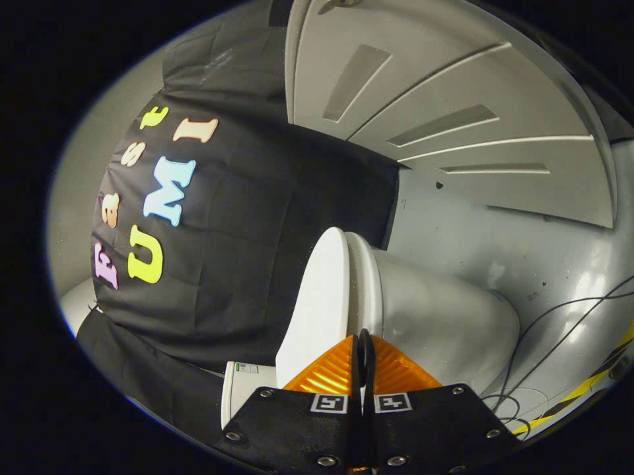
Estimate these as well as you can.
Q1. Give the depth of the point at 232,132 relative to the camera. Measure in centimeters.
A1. 97.3 cm

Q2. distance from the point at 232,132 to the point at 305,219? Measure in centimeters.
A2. 68.6 cm

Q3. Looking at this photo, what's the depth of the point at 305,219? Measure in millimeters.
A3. 1059 mm

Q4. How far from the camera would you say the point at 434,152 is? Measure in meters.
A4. 0.257 m

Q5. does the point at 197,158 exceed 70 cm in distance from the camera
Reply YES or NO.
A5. YES

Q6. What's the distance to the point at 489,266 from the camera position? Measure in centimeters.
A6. 42.0 cm

